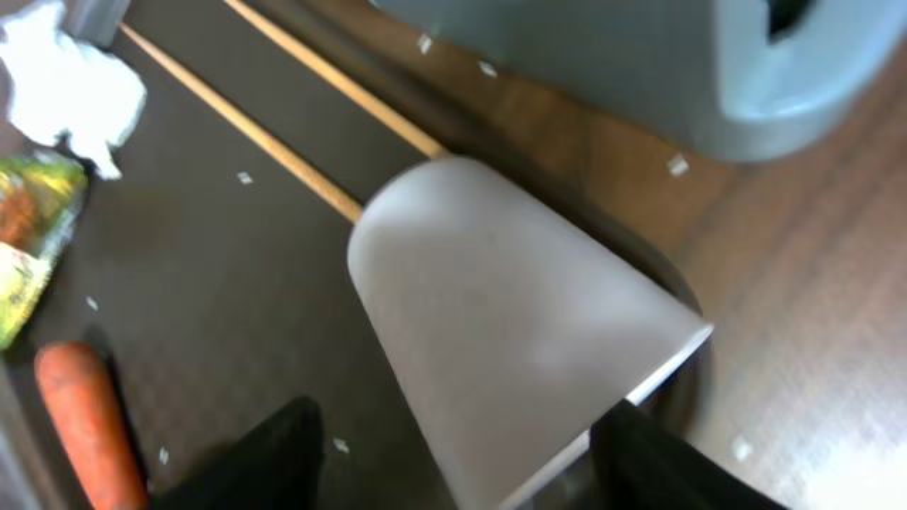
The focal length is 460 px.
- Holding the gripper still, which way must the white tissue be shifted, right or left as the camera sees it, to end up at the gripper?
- Right.
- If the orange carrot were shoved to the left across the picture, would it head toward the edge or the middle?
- The edge.
